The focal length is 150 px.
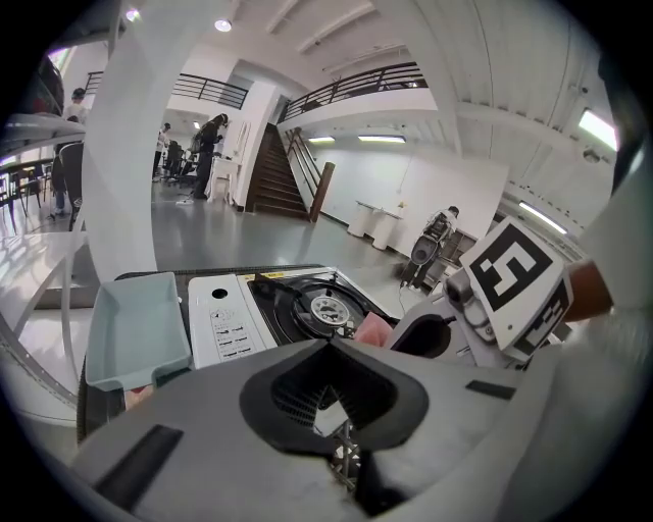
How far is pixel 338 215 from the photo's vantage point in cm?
396.8

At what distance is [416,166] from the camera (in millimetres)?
2595

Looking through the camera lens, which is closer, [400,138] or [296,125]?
[400,138]

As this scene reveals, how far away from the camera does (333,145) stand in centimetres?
382.1

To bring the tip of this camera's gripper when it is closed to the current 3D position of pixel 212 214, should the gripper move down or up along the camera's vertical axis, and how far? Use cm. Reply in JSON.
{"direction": "up", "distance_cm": 72.7}

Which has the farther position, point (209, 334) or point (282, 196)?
point (282, 196)

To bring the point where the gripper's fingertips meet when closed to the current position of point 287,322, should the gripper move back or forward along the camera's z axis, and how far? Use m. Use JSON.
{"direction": "forward", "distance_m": 0.088}

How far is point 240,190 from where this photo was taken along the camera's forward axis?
2186mm

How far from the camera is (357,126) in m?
2.900

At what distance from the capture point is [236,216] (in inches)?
81.84

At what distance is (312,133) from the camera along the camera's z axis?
12.709 feet

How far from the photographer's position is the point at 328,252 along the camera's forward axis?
211.7cm

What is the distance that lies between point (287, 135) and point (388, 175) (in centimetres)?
337.9

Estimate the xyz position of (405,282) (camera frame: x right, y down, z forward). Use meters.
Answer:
(1.452, 0.384, 2.550)

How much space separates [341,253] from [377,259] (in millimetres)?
688

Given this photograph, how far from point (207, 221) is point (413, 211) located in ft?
11.481

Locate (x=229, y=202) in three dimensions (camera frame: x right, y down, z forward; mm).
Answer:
(-1766, -1100, 2477)

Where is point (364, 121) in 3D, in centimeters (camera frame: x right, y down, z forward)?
(85.5, -297.5, 253.3)

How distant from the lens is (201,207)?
1955mm

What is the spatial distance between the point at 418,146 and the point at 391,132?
2.201 feet

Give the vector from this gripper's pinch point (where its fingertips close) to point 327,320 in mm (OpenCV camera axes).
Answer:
(-4, 37, 116)

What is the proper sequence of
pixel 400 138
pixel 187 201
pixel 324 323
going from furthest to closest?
pixel 400 138
pixel 187 201
pixel 324 323

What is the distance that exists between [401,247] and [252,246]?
9.126ft

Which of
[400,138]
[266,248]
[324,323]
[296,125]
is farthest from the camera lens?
[296,125]

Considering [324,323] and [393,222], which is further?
[393,222]

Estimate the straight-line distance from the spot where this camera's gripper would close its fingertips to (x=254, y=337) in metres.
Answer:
0.107

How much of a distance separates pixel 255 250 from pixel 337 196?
3084mm
